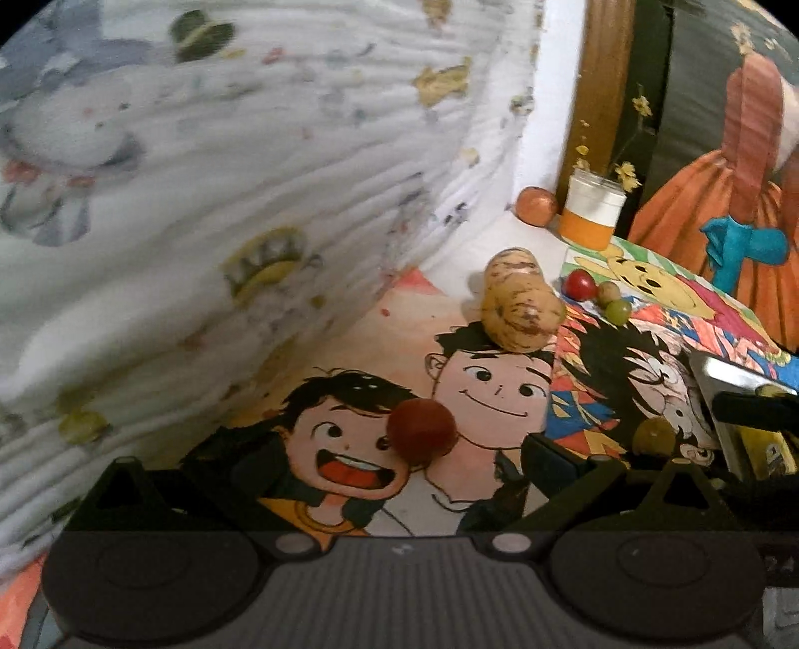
The printed white cloth near (250, 175) stays where it is. Does the dark red round fruit near (422, 433) need to move up or down in the image to get there? up
So to get the dark red round fruit near (422, 433) to the printed white cloth near (250, 175), are we moving it closer to the camera or farther from the camera? closer
Horizontally in the image, is the dark red round fruit near (422, 433) on the left or the right of the printed white cloth near (250, 175)? right
Does the dark red round fruit near (422, 433) measure more than 6.6 cm in width? True or false? false
